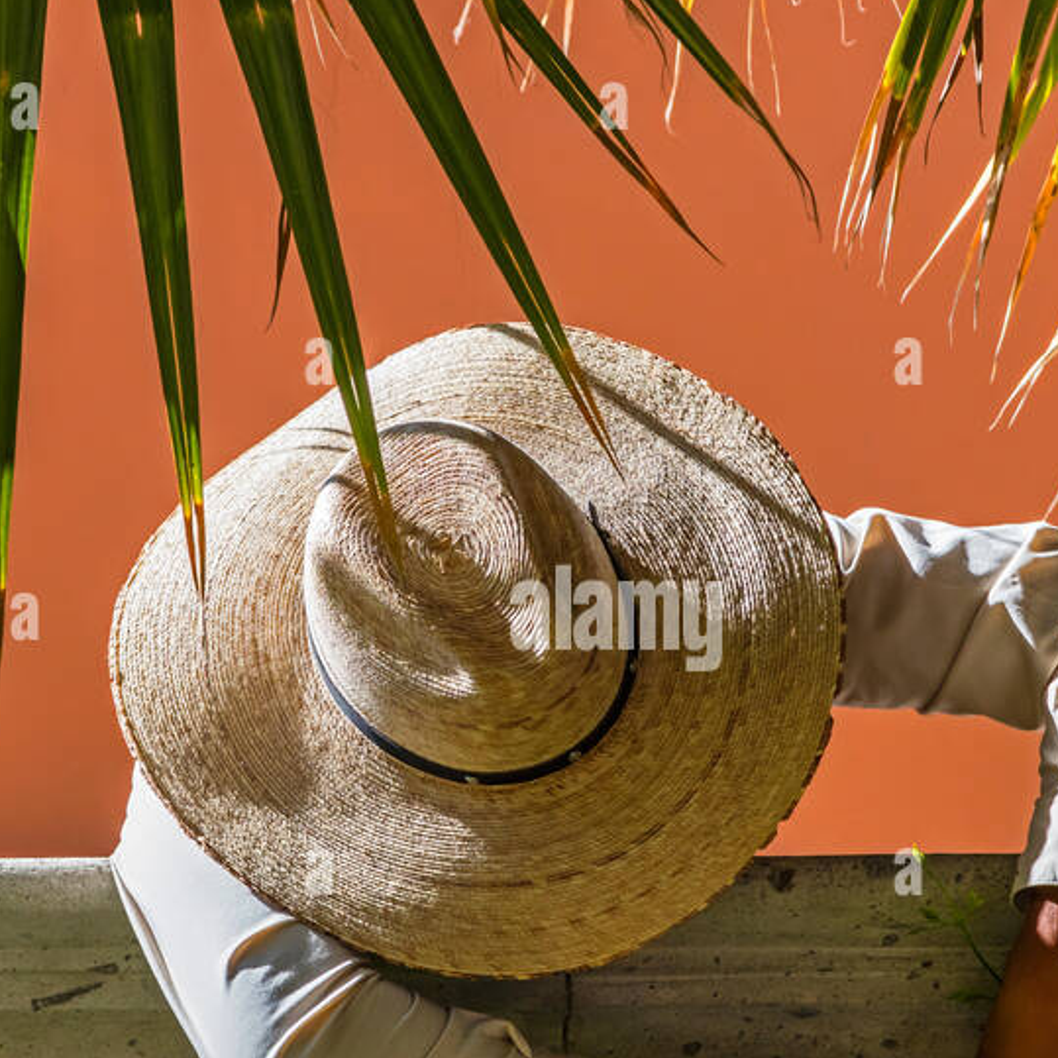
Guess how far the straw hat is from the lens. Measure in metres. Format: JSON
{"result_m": 1.68}
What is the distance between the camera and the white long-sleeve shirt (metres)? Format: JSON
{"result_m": 1.89}
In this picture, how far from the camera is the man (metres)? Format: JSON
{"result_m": 1.76}
